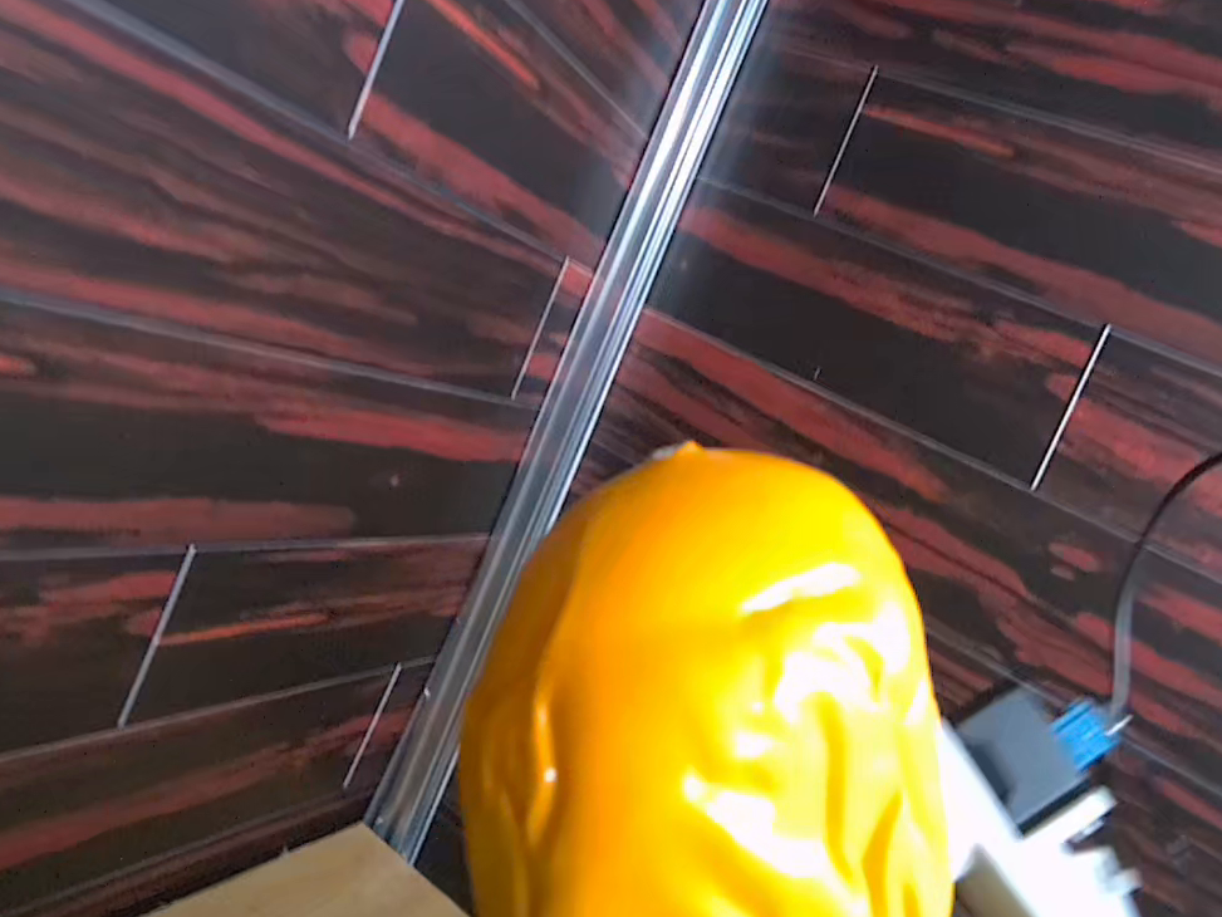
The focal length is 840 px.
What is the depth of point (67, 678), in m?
0.429
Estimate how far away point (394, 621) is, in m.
0.647
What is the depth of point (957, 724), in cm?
21.0
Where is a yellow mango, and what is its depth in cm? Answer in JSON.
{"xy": [706, 847], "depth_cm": 6.9}
